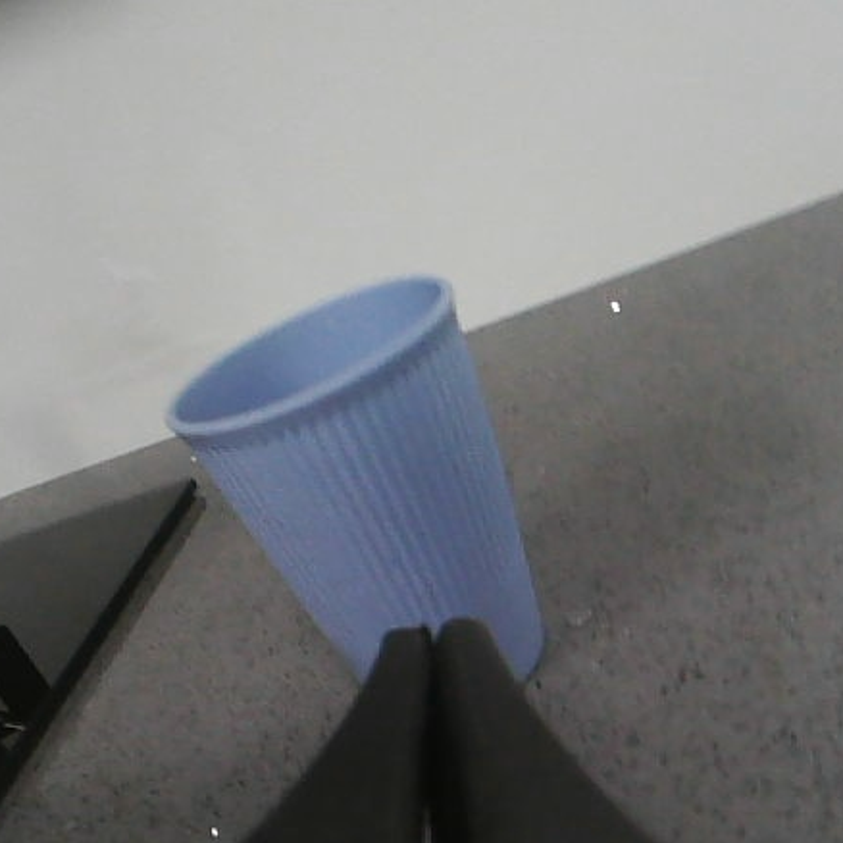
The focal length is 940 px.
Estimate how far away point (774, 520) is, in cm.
28.8
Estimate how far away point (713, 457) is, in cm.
33.6
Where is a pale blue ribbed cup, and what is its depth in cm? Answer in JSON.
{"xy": [341, 428], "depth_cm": 21.8}
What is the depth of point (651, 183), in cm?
52.3
